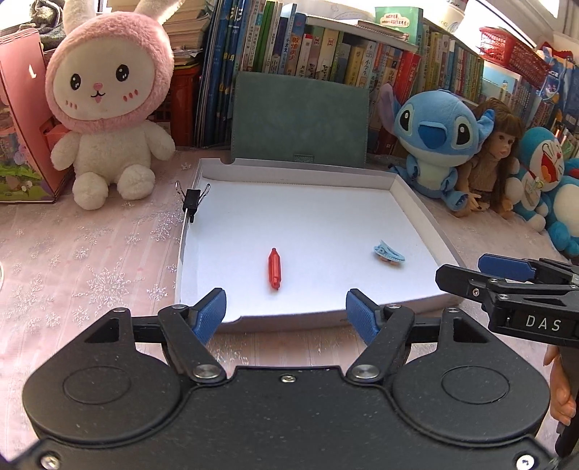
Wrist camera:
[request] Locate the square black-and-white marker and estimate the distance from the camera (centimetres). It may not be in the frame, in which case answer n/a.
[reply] n/a
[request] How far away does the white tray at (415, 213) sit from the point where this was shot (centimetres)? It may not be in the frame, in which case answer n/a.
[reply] ~35.5 centimeters.
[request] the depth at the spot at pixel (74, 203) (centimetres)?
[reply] ~27.1 centimeters.
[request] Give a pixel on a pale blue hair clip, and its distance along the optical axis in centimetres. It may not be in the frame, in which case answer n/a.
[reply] (388, 254), 28.8 centimeters
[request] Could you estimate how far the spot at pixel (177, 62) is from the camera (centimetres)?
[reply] ~29.0 centimeters.
